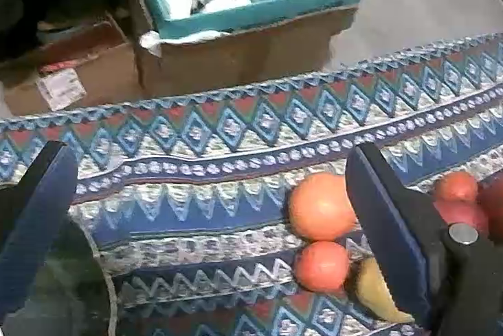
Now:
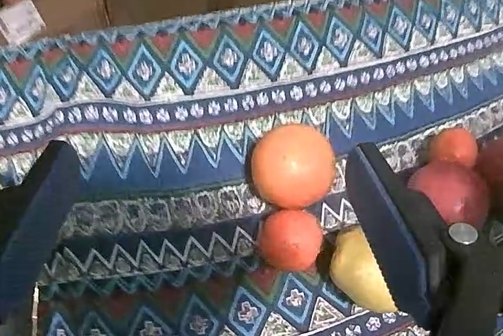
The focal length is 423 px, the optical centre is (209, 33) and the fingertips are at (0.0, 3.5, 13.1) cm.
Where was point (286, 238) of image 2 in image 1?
[318, 265]
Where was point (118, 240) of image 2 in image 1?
[180, 270]
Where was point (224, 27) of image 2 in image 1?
[261, 95]
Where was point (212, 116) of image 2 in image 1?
[254, 169]
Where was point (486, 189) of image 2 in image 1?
[486, 220]
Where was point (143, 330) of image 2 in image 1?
out of view
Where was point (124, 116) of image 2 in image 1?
[181, 169]
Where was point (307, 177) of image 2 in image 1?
[333, 216]
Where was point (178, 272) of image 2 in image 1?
[230, 296]
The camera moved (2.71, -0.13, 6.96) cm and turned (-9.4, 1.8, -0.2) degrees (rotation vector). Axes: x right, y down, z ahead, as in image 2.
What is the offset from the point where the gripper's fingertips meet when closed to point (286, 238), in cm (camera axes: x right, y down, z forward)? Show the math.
In image 1: (318, 265)
Lens distortion: too large to triangulate
Estimated depth ≈ 24.7 cm
Right of the camera ≈ 5.0 cm
Down from the camera ≈ 13.2 cm
From the fingertips = (right, down, depth) − fingertips = (5.0, 13.2, 24.7) − (0.0, 3.5, 13.1) = (5.0, 9.7, 11.6) cm
Between the fingers? no
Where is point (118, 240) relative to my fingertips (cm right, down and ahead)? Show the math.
In image 1: (180, 270)
Lens distortion: too large to triangulate
Estimated depth ≈ 25.6 cm
Right of the camera ≈ -6.1 cm
Down from the camera ≈ 13.9 cm
From the fingertips = (right, down, depth) − fingertips = (-6.1, 13.9, 25.6) − (0.0, 3.5, 13.1) = (-6.1, 10.4, 12.5) cm
Between the fingers? no
